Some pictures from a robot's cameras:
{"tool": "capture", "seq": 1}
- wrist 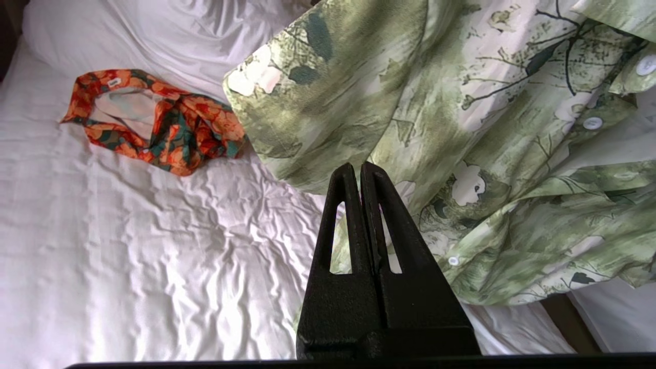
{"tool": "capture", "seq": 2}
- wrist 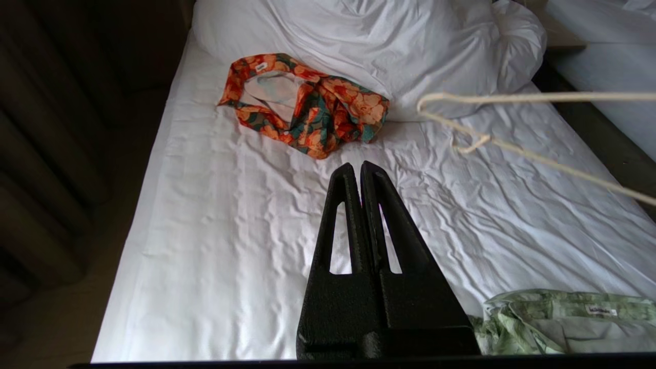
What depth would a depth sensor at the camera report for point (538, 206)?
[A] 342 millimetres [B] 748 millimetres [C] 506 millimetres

B

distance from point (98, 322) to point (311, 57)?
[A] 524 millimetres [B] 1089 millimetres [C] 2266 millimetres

B

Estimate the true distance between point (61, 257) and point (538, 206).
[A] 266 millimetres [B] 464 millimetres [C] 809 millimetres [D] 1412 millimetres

D

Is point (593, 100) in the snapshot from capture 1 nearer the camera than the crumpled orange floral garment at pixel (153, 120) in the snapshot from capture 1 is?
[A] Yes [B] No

A

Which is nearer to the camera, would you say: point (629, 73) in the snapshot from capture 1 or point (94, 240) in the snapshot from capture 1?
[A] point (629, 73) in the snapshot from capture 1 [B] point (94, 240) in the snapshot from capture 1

A

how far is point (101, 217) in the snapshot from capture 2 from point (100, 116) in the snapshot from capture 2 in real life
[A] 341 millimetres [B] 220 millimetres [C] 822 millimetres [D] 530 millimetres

D

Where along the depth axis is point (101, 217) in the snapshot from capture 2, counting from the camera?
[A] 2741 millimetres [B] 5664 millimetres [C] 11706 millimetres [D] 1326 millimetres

D

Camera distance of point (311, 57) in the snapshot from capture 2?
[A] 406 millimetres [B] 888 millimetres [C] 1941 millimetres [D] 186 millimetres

B

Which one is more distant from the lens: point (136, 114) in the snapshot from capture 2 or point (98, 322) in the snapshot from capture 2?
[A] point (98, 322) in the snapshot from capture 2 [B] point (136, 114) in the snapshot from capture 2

B

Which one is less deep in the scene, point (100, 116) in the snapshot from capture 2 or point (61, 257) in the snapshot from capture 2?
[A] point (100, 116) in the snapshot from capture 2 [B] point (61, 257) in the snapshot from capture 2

B

